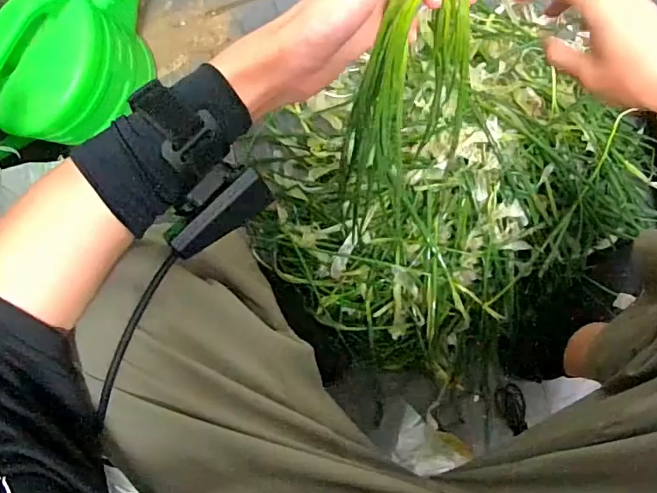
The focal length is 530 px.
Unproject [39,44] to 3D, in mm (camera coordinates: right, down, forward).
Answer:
(-404, -256, 598)

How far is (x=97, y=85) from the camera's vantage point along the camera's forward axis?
643 millimetres

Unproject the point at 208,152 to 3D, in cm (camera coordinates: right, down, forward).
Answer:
(-6.7, -5.0, 28.1)

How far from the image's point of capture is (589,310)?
0.707m

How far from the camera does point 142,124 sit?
260mm

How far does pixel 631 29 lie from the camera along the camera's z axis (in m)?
0.257

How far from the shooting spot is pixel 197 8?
2.728 feet

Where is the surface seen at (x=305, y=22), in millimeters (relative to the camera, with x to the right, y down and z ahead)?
(-15, -118, 261)

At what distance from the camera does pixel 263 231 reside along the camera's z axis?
30.54 inches

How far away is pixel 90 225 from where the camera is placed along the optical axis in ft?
0.819

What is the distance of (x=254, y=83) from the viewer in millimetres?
274

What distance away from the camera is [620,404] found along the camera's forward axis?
0.368 m
